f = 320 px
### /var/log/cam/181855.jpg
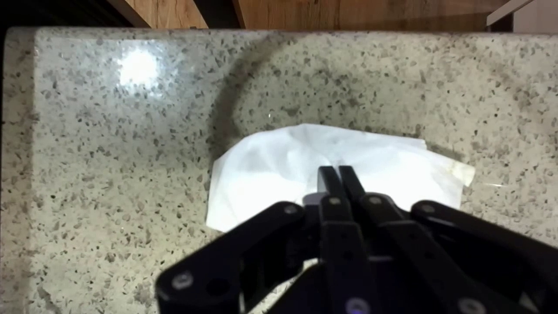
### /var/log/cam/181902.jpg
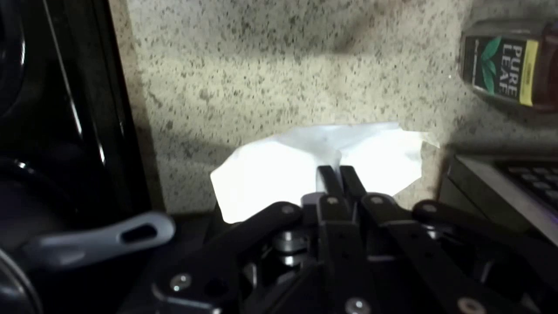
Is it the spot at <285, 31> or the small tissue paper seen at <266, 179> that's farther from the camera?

spot at <285, 31>

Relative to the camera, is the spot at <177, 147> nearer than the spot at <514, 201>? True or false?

False.

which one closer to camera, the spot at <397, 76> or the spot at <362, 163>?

spot at <362, 163>

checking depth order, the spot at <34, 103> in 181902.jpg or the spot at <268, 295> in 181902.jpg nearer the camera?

spot at <268, 295> in 181902.jpg

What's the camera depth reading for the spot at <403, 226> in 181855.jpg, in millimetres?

103

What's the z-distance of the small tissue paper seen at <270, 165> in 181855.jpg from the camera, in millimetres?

195

